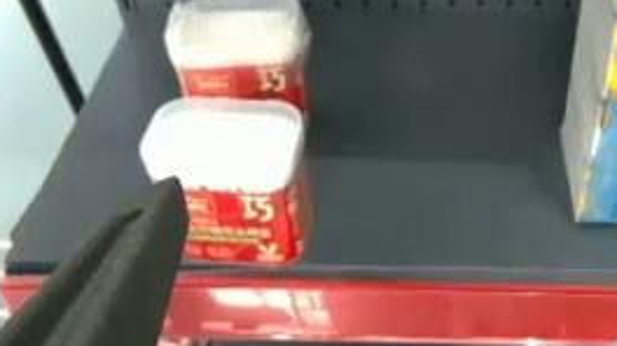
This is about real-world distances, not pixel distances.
> How far do you reckon the spot at (389,330) is from the spot at (466,330)? Round it.
2 inches
> is the spot at (389,330) nearer to camera compared to the spot at (330,90)
yes
> Which is the more distant of the spot at (136,47) and the spot at (466,330)?
the spot at (136,47)
> I want to know how far the spot at (288,188) is from the camera. Round it.
18 inches
